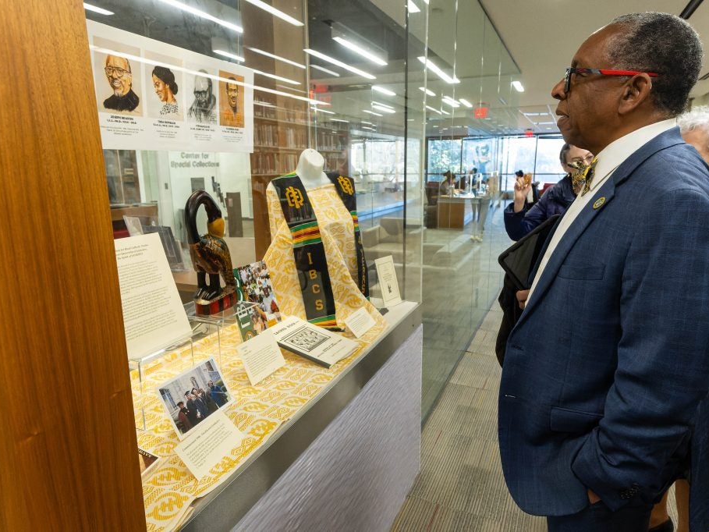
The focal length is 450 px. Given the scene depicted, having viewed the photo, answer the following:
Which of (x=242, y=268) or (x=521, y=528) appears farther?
(x=521, y=528)

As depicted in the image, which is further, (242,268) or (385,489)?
(385,489)

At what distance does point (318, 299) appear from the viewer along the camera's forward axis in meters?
1.62

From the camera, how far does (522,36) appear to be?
5112mm

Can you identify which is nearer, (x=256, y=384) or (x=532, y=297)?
(x=532, y=297)

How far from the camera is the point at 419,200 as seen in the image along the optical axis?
2337 mm

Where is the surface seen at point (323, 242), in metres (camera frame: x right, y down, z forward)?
(-0.11, -0.08, 1.60)

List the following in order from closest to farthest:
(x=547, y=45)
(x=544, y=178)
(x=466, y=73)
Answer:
(x=466, y=73) → (x=547, y=45) → (x=544, y=178)

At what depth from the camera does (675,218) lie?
78 cm

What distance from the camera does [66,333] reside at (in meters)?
0.49

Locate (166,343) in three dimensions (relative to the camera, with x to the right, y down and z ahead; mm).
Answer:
(-435, 180, 1057)

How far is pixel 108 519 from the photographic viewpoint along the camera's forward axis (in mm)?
558

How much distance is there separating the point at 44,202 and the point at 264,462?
0.74 metres

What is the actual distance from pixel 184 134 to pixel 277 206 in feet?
1.37

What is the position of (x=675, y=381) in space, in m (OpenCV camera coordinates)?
(0.59, 0.21, 0.80)

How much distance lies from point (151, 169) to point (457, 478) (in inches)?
80.5

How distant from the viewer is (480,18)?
13.3 ft

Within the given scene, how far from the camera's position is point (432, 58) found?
2734 mm

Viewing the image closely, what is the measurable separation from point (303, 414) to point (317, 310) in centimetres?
52

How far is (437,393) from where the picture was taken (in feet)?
10.4

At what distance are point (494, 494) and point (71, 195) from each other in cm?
231

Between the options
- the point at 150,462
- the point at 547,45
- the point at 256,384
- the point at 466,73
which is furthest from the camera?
the point at 547,45

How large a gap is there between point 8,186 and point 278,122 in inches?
54.3
